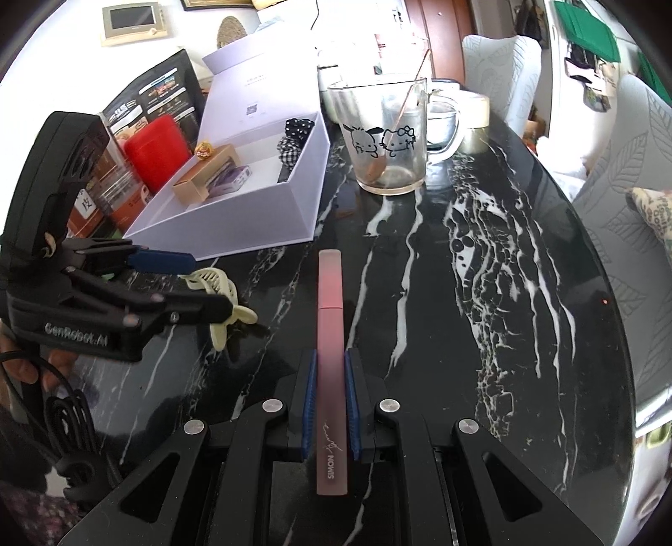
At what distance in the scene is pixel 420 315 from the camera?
15.0 centimetres

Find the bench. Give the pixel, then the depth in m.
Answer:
(483, 261), 0.161 m

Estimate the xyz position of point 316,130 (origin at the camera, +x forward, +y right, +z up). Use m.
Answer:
(0.259, -0.016, 0.179)

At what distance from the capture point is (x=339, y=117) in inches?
7.34

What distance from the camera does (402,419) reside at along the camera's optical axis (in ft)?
0.226

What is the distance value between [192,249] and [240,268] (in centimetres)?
6.4

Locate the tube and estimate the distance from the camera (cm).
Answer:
(330, 336), 12.3 cm

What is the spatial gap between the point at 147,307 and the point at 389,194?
214 millimetres

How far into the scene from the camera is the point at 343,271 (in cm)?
18.6

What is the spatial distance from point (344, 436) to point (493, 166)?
0.306m

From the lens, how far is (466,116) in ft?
0.977

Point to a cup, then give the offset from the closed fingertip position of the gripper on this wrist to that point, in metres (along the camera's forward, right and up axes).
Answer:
[384, 143], offset (0.052, 0.043, 0.151)

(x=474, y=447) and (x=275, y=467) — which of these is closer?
(x=474, y=447)

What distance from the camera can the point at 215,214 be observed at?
7.81 inches

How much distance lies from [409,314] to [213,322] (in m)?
0.116

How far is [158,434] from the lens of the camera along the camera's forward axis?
0.441 feet

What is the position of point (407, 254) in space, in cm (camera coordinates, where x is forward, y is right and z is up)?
(18.2, 5.6, 2.3)

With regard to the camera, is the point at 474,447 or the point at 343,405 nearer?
the point at 474,447

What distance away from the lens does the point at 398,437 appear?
0.063 m

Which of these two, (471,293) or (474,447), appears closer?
(474,447)
